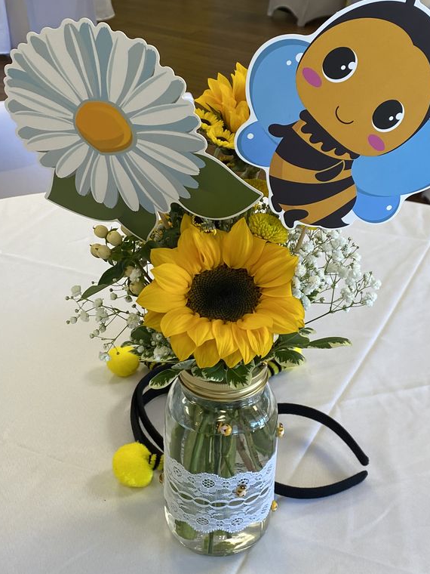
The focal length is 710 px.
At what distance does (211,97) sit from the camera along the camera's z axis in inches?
27.9

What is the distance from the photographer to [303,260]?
703 mm

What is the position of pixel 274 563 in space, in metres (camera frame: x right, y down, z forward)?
(0.07, 0.31, 0.80)

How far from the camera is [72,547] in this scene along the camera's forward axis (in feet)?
2.67

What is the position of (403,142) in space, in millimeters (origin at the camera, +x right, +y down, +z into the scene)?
(167, -128, 625)

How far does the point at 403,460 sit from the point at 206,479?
32 centimetres

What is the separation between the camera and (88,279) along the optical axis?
4.18 feet

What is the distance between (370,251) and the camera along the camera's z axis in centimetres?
138

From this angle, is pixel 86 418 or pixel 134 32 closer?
pixel 86 418

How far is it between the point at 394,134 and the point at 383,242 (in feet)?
2.64

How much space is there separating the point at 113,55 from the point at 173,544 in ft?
1.78

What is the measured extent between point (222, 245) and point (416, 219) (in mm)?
920

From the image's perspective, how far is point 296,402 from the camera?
1026 mm

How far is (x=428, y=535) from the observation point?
2.73ft

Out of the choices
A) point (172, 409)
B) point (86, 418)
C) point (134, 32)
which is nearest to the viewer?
point (172, 409)

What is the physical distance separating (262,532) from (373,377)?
0.34 m

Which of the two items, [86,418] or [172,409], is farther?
[86,418]

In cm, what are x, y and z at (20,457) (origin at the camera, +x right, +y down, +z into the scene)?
(-25, 22, 92)

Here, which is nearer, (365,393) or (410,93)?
(410,93)

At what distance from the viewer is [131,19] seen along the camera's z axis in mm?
5431

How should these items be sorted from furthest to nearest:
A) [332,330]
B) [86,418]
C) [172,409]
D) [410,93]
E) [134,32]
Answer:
[134,32] → [332,330] → [86,418] → [172,409] → [410,93]

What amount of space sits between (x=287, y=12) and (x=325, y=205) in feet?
18.0

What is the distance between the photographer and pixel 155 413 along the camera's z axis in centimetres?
100
